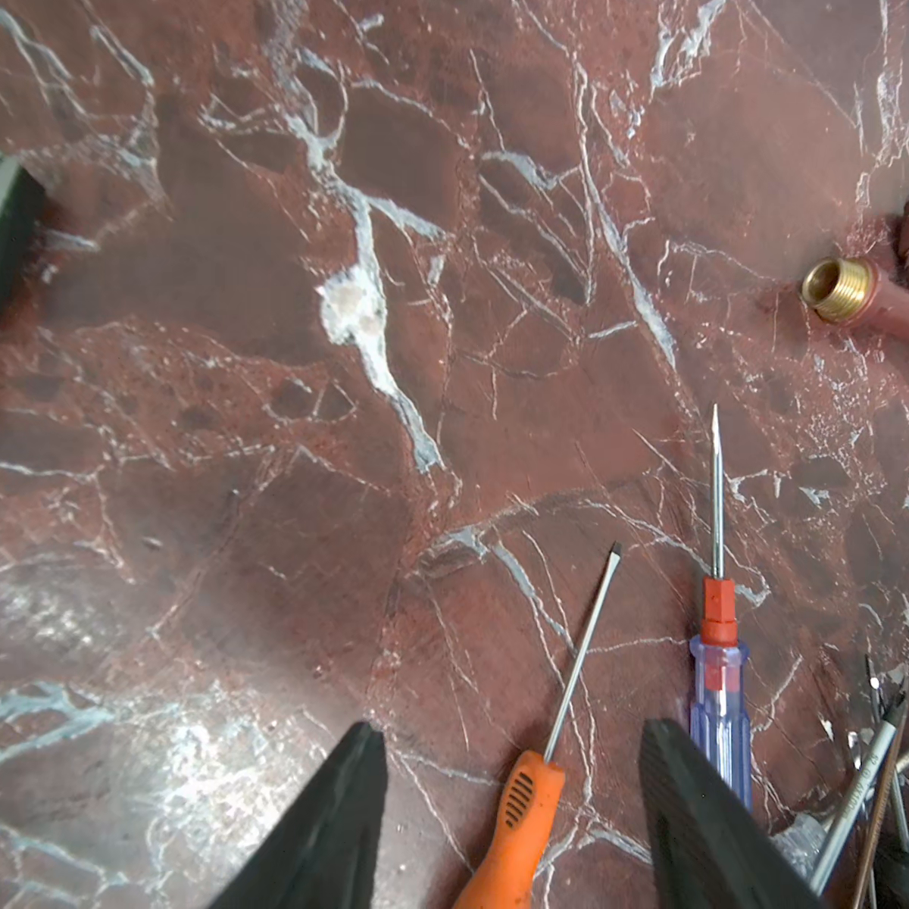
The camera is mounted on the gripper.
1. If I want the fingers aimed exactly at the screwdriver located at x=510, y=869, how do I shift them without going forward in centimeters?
left 0.0, down 9.1
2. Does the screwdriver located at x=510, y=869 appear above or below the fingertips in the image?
below
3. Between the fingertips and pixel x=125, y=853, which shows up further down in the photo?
pixel x=125, y=853
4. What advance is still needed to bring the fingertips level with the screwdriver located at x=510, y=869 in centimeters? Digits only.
2.4
